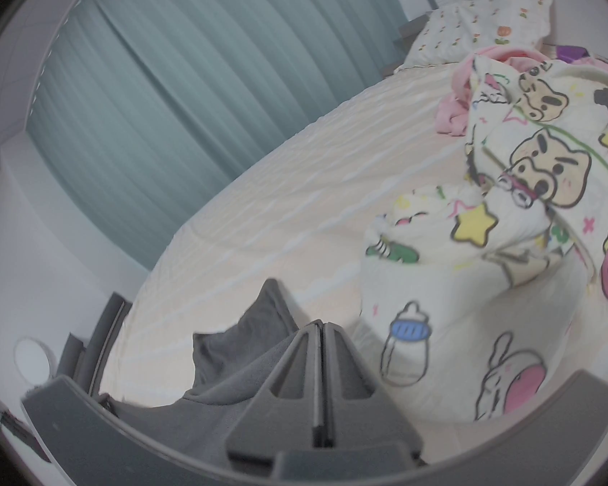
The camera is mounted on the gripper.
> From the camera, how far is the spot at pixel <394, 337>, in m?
0.071
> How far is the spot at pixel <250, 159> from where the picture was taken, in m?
1.232
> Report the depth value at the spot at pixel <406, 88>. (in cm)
39.7
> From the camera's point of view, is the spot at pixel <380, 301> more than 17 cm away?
no
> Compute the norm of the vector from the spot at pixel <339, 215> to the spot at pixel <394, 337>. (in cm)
15.8
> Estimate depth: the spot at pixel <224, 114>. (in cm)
101.1
